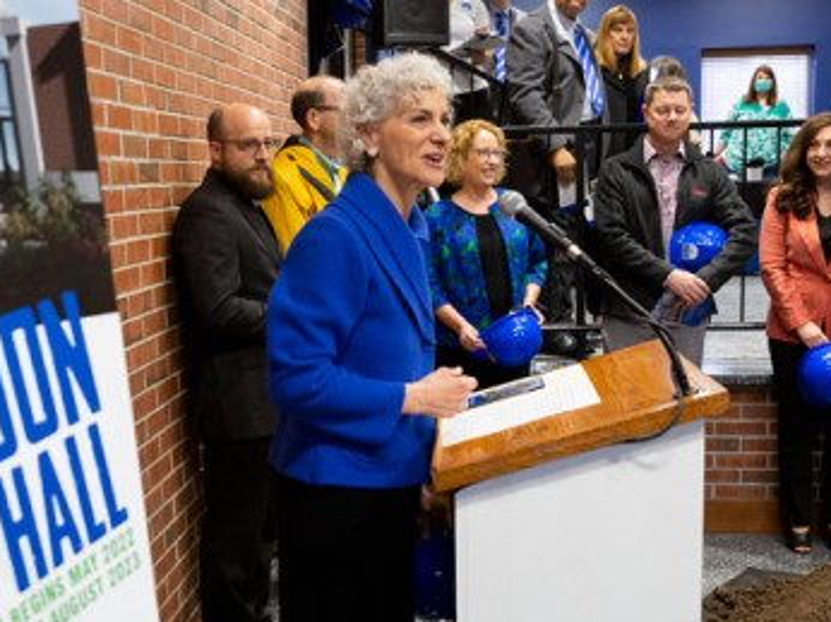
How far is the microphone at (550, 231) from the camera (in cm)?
170.8
